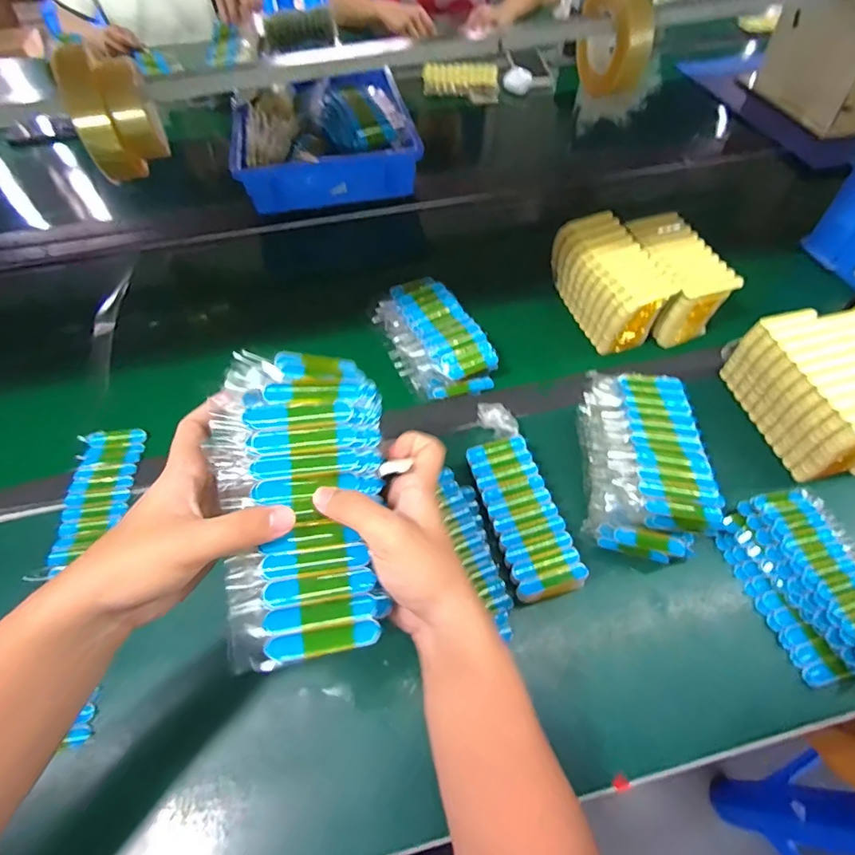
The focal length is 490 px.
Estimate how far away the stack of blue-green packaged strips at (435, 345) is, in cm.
61.1
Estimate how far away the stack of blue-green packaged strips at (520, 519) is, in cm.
48.1
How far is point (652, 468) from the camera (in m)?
0.442
